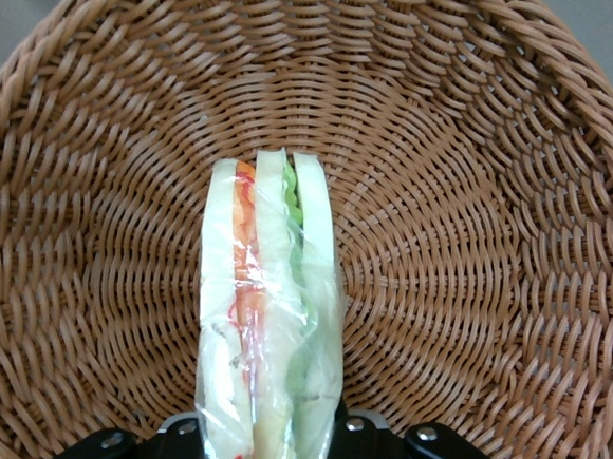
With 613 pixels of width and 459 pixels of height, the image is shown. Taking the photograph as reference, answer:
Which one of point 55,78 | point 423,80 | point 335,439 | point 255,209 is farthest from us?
point 423,80

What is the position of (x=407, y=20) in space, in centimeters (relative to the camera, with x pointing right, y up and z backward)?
(4.3, 8.9, -17.7)

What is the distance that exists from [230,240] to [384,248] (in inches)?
3.57

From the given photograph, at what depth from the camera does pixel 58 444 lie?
17.9 centimetres

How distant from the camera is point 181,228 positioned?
202mm

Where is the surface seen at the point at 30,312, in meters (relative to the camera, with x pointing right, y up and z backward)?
(-0.126, -0.038, -0.185)

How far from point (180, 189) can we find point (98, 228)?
48 mm

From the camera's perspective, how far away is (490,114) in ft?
0.62

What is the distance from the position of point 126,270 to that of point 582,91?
21.4 centimetres

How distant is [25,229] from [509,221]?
229 millimetres

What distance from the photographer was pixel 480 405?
0.20 m

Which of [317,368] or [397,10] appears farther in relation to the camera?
[397,10]

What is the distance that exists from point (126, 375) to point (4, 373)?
51 millimetres

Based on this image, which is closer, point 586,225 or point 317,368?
point 317,368

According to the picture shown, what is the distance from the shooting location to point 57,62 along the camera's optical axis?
166 mm

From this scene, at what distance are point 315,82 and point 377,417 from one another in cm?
15.2

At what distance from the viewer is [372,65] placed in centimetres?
20.3

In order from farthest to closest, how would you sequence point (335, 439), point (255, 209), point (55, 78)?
point (55, 78) → point (255, 209) → point (335, 439)

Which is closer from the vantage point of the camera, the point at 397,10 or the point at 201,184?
the point at 397,10

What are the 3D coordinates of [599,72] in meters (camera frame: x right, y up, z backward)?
(0.112, 0.060, -0.158)

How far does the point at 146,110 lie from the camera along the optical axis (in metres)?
0.20

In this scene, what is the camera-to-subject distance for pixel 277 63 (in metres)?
0.20

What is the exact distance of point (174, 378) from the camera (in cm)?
20.5
